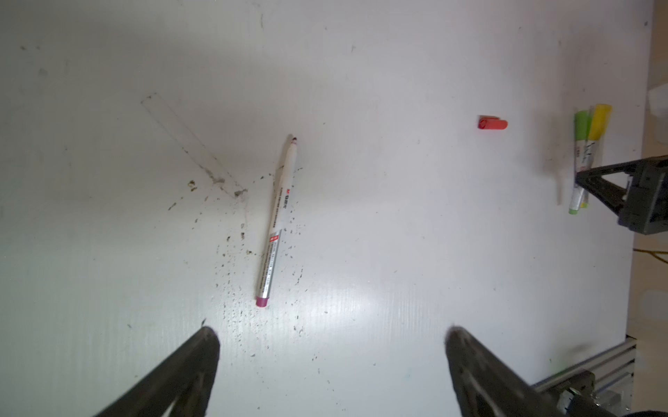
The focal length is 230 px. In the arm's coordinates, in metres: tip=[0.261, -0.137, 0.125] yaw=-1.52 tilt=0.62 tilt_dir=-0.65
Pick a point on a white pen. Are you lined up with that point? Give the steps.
White pen: at (279, 207)
Spot straight below the gripper: (275, 273)
Gap right in the picture ≈ 0.003 m
Gap up in the picture ≈ 0.052 m
Picture right, in the arm's axes = (cos(yaw), sin(yaw)) = (cos(-1.52), sin(-1.52)) = (0.051, -0.999)
Picture up, in the arm's axes = (-sin(yaw), cos(yaw)) = (0.999, 0.051)
Move = gap right × picture right + gap up × picture up = 0.003 × (0.051, -0.999) + 0.052 × (0.999, 0.051) = (0.052, 0.000) m
Target = tip + move = (0.261, -0.137) + (0.052, 0.000) = (0.313, -0.137) m
Distance to move = √(0.052² + 0.000²) = 0.052 m
Lined up (within 0.02 m)? 0.052 ≥ 0.02, so no
